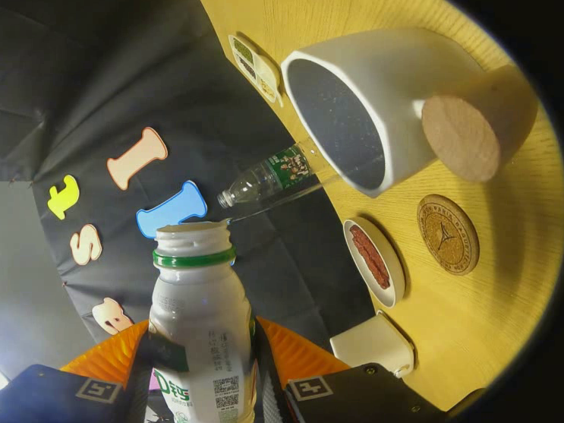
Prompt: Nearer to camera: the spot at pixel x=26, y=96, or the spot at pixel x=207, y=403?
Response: the spot at pixel x=207, y=403

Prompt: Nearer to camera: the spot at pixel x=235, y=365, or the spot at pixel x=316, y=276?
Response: the spot at pixel x=235, y=365

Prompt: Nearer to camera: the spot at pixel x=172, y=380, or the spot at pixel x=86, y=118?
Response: the spot at pixel x=172, y=380

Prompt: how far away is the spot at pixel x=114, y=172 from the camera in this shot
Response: 832 millimetres

